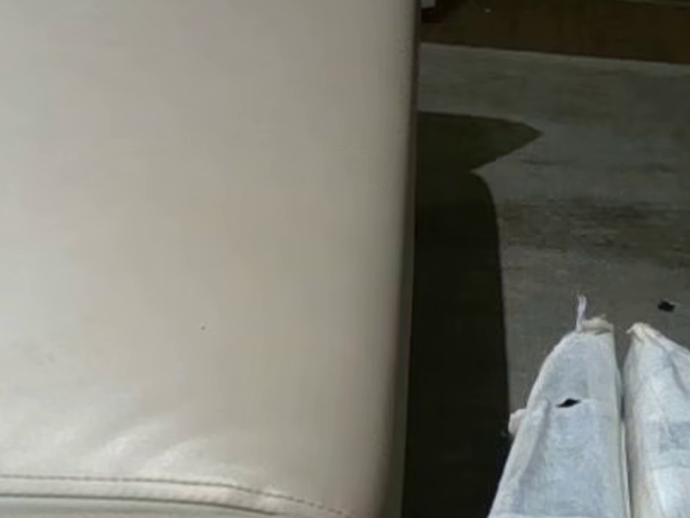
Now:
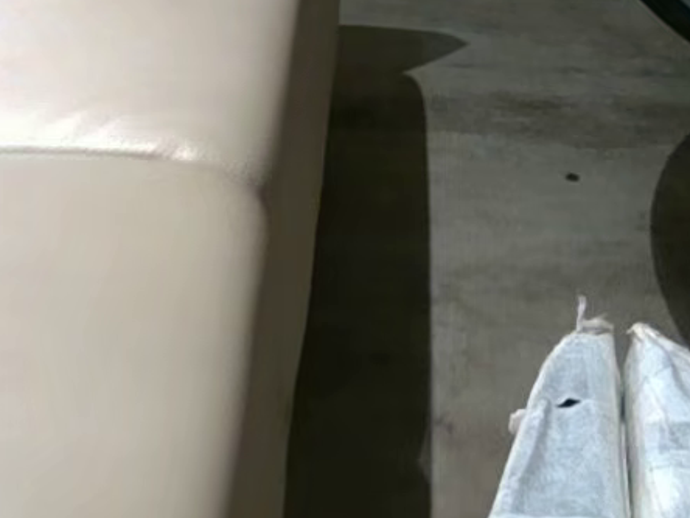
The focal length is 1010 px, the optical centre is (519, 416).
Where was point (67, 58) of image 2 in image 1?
[111, 335]
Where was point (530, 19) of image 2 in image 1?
[608, 105]
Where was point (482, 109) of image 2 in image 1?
[560, 218]
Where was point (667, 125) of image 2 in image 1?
out of view
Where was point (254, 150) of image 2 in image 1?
[365, 483]
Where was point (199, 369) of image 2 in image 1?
out of view
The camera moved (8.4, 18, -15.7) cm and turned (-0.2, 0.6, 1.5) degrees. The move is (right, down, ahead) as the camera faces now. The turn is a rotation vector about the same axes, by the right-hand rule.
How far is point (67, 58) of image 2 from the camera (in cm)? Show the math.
Same point in image 1: (111, 335)
Lens distortion: small
Without the rotation = (111, 335) rotated by (0.2, -0.6, -1.5) degrees = (96, 342)
Disparity in y = 342 − 58 = 284 px
Pixels from centre = 342 − 416 = -74 px
Depth = (focal length × move down − pixels from centre × move ahead) / disparity = (1010 × 18 − (-74) × (-15.7)) / 284 = (18180 − 1161.8) / 284 = 17018.2 / 284 = 59.9 cm
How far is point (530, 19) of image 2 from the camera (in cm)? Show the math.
Same point in image 1: (608, 105)
Lens distortion: small
Without the rotation = (608, 105) rotated by (0.2, -0.6, -1.5) degrees = (589, 99)
Disparity in y = 99 − 19 = 80 px
Pixels from centre = 99 − 416 = -317 px
Depth = (focal length × move down − pixels from centre × move ahead) / disparity = (1010 × 18 − (-317) × (-15.7)) / 80 = (18180 − 4976.9) / 80 = 13203.1 / 80 = 165.0 cm
